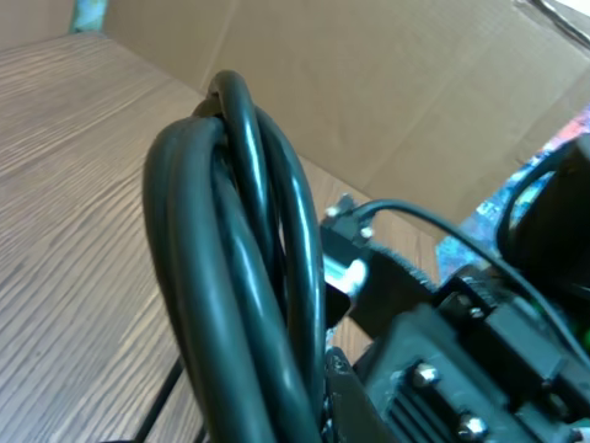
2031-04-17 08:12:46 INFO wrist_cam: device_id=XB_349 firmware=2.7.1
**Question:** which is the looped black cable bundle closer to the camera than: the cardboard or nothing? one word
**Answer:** cardboard

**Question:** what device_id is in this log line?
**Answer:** The device_id is XB_349.

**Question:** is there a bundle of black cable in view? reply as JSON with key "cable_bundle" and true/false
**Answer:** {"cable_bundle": true}

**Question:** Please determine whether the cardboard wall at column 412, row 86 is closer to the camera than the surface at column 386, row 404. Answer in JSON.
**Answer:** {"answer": false}

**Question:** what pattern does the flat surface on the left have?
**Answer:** wood grain lines

